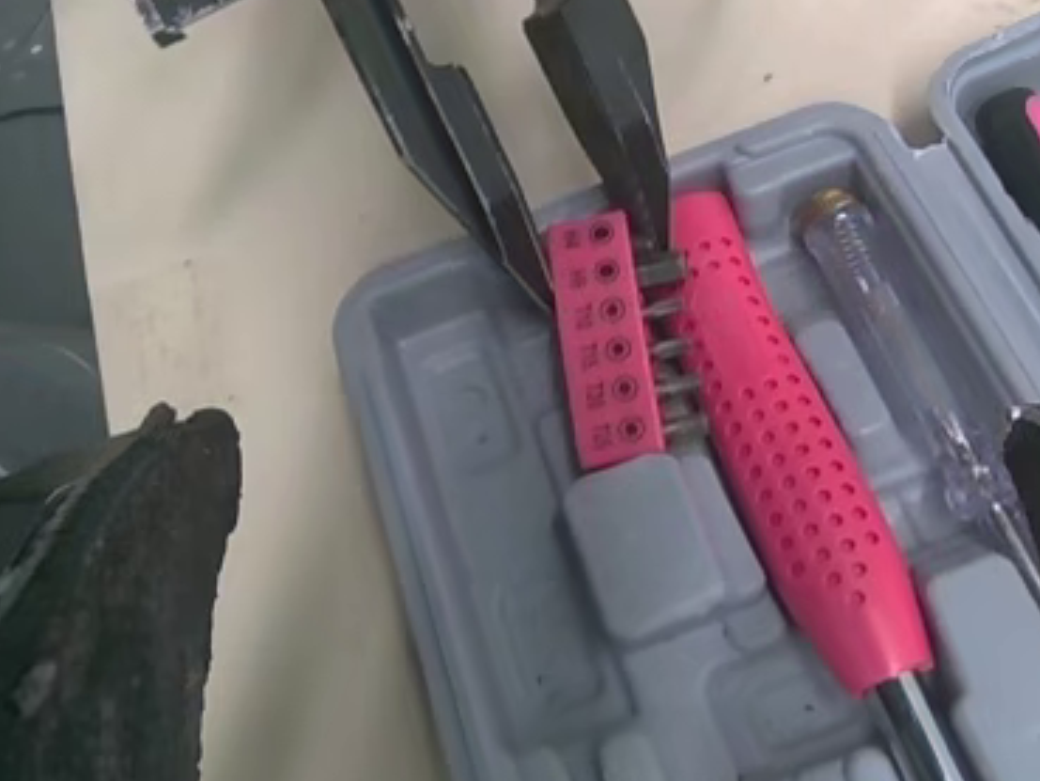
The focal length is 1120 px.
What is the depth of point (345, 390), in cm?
21.8
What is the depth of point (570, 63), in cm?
19.6
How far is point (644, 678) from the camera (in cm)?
18.5
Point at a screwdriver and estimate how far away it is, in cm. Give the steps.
Pixel: (813, 517)
Endpoints: (812, 642), (914, 593)
Apparent size = √((914 − 812)² + (642 − 593)²) = 113 px
True size ≈ 1.8 cm
Distance from the camera = focal length × true size / apparent size = 1120 × 1.8 / 113 = 17.8 cm
